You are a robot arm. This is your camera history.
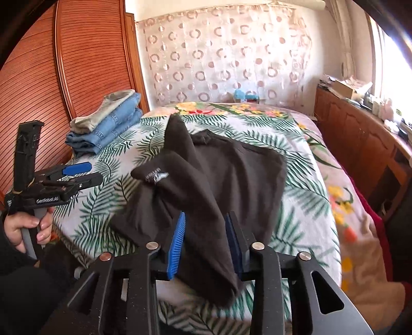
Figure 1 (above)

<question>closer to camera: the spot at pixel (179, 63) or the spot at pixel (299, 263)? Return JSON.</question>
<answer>{"estimate": "spot at pixel (299, 263)"}</answer>
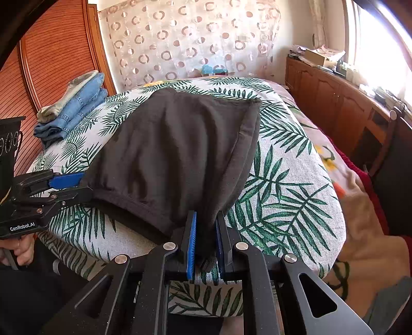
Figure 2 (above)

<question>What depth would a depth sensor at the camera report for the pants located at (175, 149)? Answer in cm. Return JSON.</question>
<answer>{"estimate_cm": 16.0}</answer>
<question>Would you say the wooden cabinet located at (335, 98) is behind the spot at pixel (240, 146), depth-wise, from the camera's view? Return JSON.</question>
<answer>{"estimate": true}</answer>
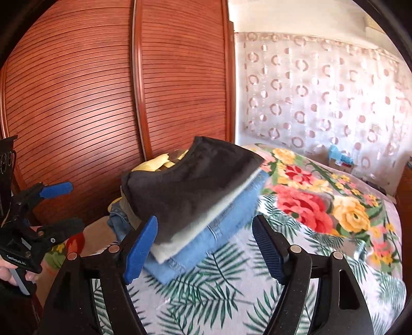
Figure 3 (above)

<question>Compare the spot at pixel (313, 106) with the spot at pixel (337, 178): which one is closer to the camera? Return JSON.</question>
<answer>{"estimate": "spot at pixel (337, 178)"}</answer>
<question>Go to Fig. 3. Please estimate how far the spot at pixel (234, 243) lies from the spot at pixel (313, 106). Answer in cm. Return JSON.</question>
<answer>{"estimate_cm": 174.6}</answer>
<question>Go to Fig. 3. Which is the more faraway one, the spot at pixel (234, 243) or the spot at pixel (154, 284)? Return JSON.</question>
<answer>{"estimate": "spot at pixel (234, 243)"}</answer>
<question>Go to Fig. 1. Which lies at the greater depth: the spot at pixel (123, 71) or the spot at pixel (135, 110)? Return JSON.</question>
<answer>{"estimate": "spot at pixel (123, 71)"}</answer>
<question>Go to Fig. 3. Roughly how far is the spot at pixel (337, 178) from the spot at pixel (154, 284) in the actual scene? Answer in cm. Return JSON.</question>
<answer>{"estimate_cm": 124.0}</answer>
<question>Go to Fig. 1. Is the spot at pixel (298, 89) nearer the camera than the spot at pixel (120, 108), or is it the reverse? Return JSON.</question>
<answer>{"estimate": "spot at pixel (120, 108)"}</answer>
